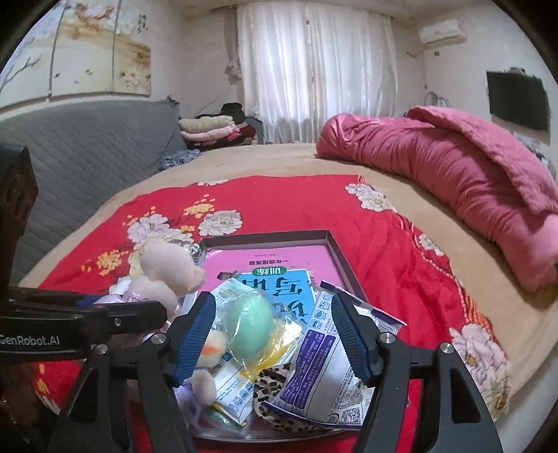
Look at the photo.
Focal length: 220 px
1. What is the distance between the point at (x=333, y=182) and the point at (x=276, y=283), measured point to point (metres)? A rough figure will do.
about 0.49 m
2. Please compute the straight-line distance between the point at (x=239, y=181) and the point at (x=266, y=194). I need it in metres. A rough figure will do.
about 0.16 m
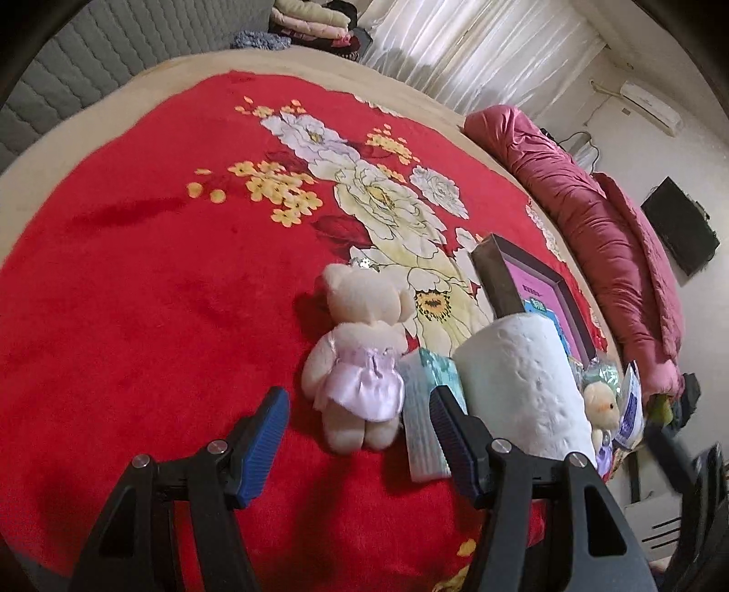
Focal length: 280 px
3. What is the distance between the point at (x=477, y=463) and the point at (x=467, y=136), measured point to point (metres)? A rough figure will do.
about 1.26 m
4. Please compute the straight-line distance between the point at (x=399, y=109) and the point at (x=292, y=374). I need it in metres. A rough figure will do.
about 0.81 m
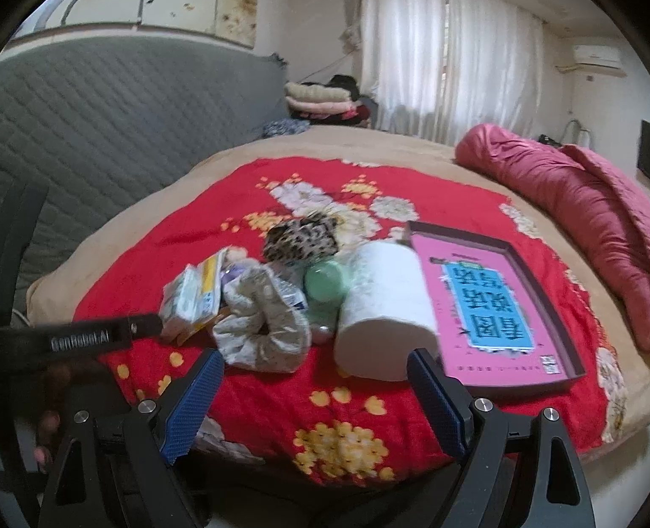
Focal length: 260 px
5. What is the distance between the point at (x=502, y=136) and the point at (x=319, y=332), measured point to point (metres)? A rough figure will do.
about 1.26 m
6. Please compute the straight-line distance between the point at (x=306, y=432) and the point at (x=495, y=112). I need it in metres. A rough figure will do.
about 3.35 m
